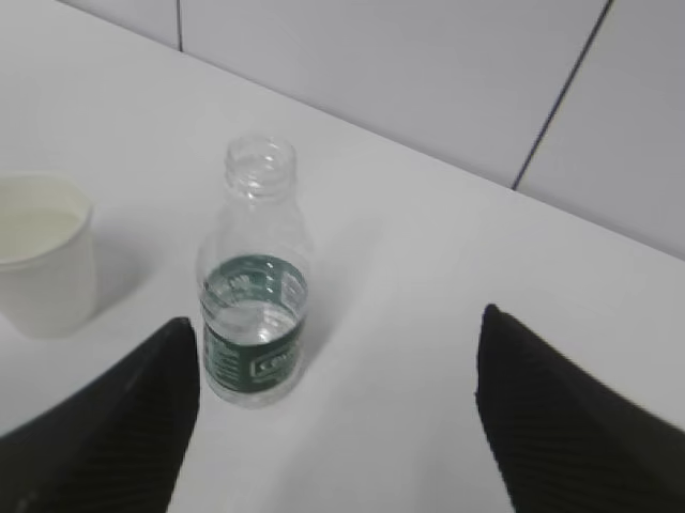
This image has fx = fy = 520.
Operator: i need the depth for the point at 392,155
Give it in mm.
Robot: ~526mm
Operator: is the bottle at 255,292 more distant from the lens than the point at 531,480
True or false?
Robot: true
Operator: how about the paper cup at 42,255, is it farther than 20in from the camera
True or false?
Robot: false
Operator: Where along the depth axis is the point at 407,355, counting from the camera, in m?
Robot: ~0.364m
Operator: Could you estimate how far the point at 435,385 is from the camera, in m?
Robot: ~0.350m
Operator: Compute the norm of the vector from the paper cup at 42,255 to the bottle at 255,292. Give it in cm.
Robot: ~12.1cm
